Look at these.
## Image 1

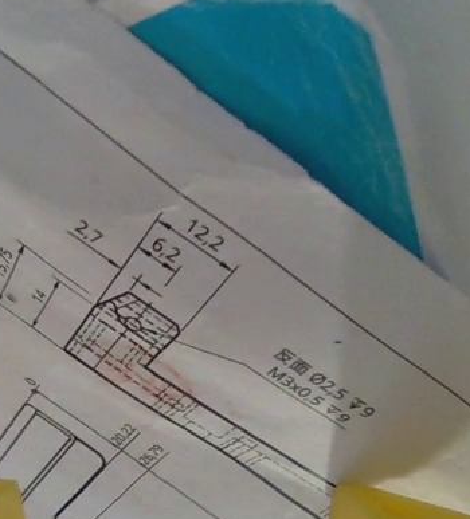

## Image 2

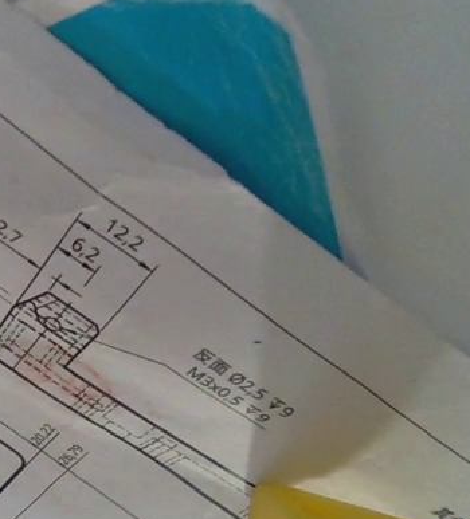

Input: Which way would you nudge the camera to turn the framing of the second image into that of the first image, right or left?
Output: left
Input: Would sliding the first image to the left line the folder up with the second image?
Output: yes
